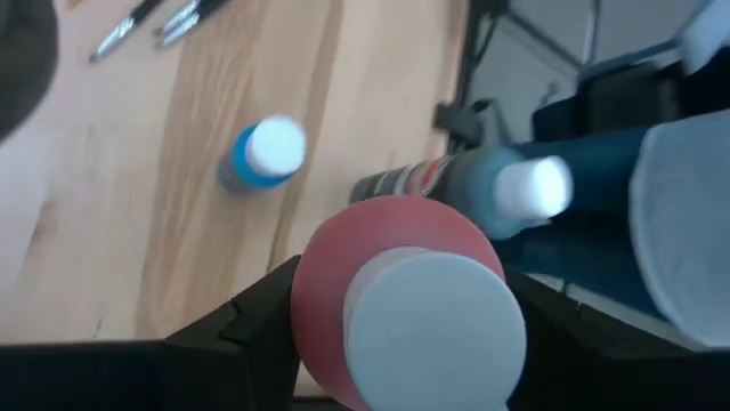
<question>Give your best guess for how wide the white cap at (277,140) is. Report lengths in mm. Leave out the unit.</question>
<answer>27</answer>
<question>Give me the depth of the white cap at (277,140). Report lengths in mm. Leave out the unit.</question>
<answer>172</answer>
<question>I want to know how far the white cap at (277,140) is from the small blue bottle at (262,161). Report lengths in mm. Leave out the unit.</question>
<answer>12</answer>
